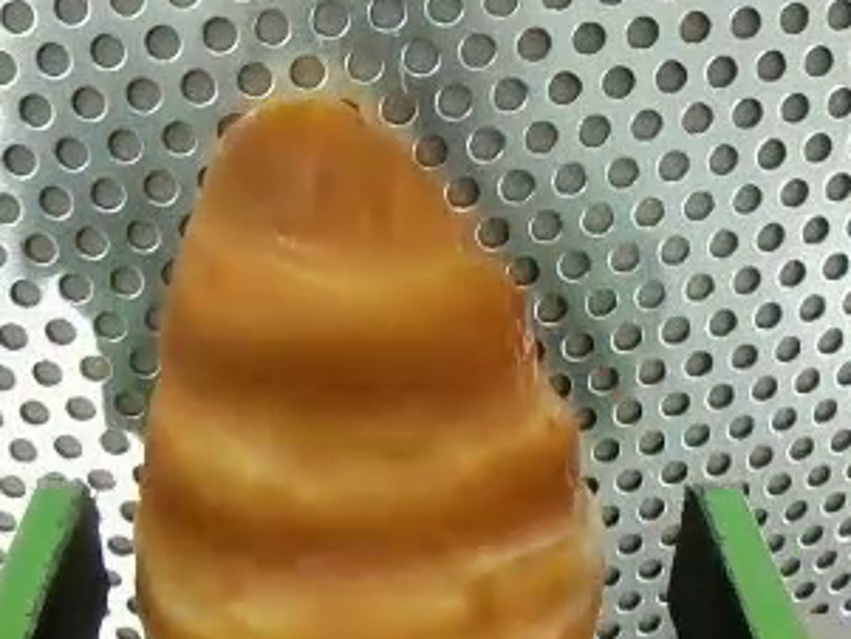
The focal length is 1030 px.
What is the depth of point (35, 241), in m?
0.149
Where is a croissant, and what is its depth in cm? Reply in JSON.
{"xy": [371, 549], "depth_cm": 12.0}
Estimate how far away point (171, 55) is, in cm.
14.2
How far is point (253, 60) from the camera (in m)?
0.142
